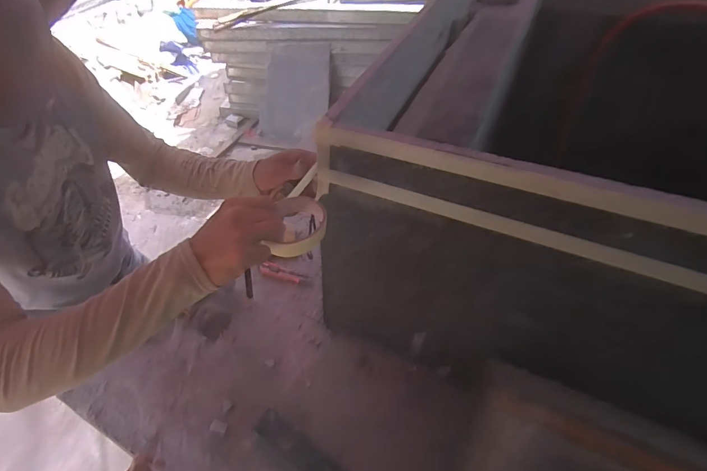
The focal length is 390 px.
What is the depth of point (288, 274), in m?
0.95
